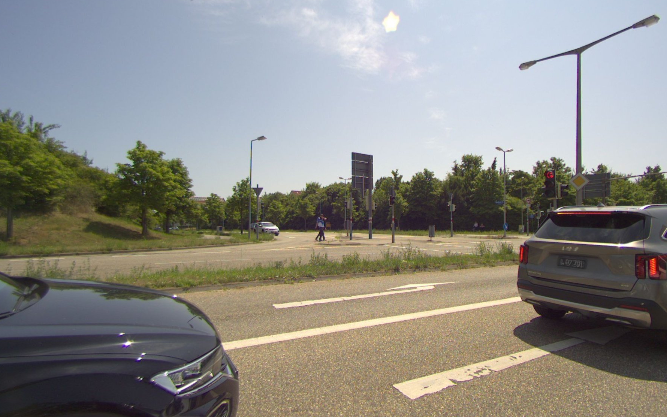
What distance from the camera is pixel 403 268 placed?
1012 centimetres

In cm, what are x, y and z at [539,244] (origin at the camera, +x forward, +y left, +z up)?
(486, -277, -47)

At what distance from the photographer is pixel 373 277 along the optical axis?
29.4ft

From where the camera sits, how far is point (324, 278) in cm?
864

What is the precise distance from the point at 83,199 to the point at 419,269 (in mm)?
30202

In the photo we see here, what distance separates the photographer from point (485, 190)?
194 ft

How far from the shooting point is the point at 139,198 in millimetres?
28096

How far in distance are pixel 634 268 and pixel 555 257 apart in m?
0.84

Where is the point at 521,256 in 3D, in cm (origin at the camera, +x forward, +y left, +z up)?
(513, -267, -65)

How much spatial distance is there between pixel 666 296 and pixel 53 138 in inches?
1475

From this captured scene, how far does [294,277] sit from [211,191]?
48076 millimetres

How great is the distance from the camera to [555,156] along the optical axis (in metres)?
64.2

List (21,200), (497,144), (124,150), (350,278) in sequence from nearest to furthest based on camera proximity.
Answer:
1. (350,278)
2. (21,200)
3. (124,150)
4. (497,144)

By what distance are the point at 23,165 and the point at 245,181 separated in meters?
23.8

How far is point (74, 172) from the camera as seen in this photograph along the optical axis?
3310 cm

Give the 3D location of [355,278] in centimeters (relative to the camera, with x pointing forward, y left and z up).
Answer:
(881, -54, -162)

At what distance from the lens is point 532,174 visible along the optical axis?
6693cm

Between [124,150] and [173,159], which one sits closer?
[124,150]

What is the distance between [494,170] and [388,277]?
178ft

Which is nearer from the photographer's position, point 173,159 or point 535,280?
point 535,280

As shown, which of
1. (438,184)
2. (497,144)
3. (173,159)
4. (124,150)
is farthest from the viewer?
(438,184)

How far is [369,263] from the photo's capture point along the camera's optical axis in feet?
33.5

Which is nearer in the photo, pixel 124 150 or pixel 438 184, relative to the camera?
pixel 124 150
